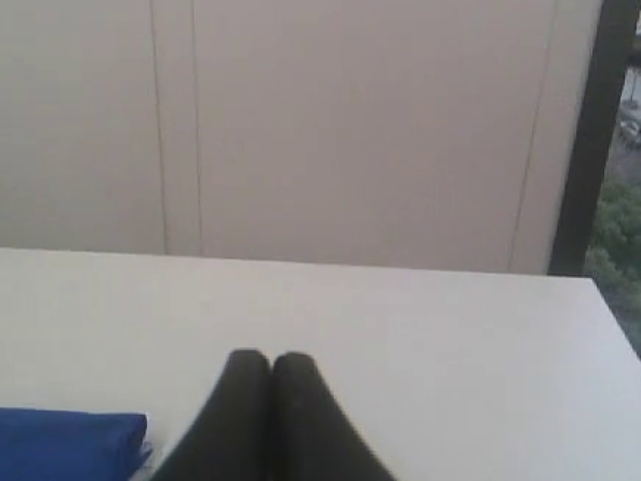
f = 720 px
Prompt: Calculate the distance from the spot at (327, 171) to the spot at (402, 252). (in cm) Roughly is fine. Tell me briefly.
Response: The 3D distance between the spot at (327, 171) and the spot at (402, 252) comes to 18 centimeters.

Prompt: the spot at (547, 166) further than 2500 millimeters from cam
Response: No.

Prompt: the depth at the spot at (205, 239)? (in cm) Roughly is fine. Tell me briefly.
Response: The spot at (205, 239) is at a depth of 108 centimeters.

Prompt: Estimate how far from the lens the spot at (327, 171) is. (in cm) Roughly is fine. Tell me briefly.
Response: From where the picture was taken, the spot at (327, 171) is about 103 centimeters away.

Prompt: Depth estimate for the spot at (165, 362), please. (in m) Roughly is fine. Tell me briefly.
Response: Relative to the camera, the spot at (165, 362) sits at a depth of 0.65 meters.

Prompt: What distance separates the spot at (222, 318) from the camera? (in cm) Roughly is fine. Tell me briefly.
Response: The camera is separated from the spot at (222, 318) by 71 centimeters.

